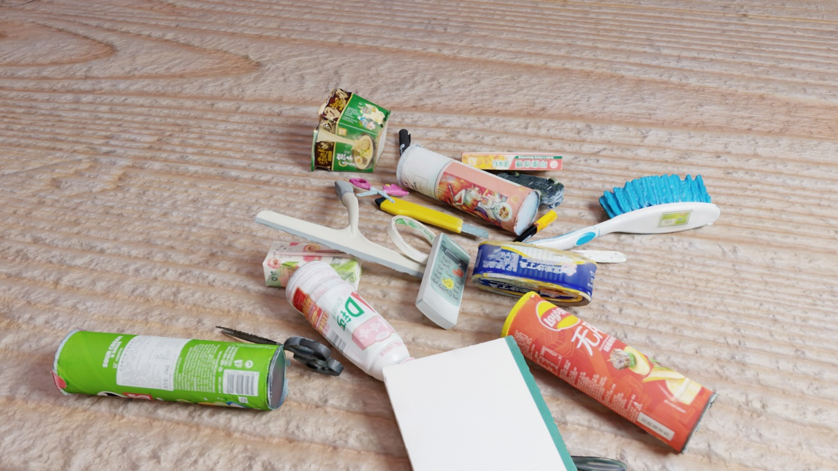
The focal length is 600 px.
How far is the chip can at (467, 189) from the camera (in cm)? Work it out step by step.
Edge pixels: (399, 158), (536, 216)
Actual size across the view ≈ 22.2 cm
Size in pixels = √((536 - 399)² + (216 - 158)²) = 149 px
Distance from the camera = focal length · actual size / size in pixels = 600 · 22.2 / 149 = 89.4 cm
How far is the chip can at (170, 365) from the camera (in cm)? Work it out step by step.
Edge pixels: (53, 361), (286, 379)
Actual size across the view ≈ 25.0 cm
Size in pixels = √((286 - 53)² + (379 - 361)²) = 234 px
Distance from the camera = focal length · actual size / size in pixels = 600 · 25.0 / 234 = 64.1 cm
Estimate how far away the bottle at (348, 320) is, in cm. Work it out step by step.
Edge pixels: (297, 268), (393, 364)
Actual size across the view ≈ 15.7 cm
Size in pixels = √((393 - 297)² + (364 - 268)²) = 136 px
Distance from the camera = focal length · actual size / size in pixels = 600 · 15.7 / 136 = 69.3 cm
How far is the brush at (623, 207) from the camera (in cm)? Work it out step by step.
Edge pixels: (530, 242), (719, 212)
Actual size across the view ≈ 27.2 cm
Size in pixels = √((719 - 530)² + (242 - 212)²) = 191 px
Distance from the camera = focal length · actual size / size in pixels = 600 · 27.2 / 191 = 85.4 cm
